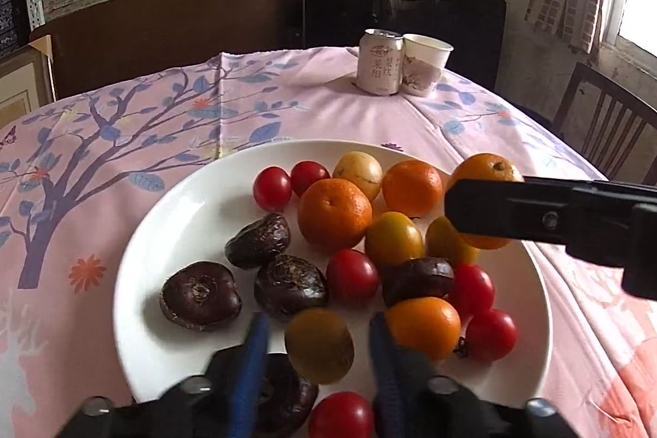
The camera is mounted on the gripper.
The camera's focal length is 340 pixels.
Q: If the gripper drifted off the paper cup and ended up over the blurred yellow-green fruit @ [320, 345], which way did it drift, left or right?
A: Left
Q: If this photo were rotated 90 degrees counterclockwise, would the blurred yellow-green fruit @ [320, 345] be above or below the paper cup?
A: Below
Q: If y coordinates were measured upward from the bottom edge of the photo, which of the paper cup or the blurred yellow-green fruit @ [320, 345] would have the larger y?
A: The paper cup
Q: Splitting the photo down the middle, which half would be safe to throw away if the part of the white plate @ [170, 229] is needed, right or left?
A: Right
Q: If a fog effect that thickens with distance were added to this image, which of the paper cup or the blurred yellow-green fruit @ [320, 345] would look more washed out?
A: The paper cup
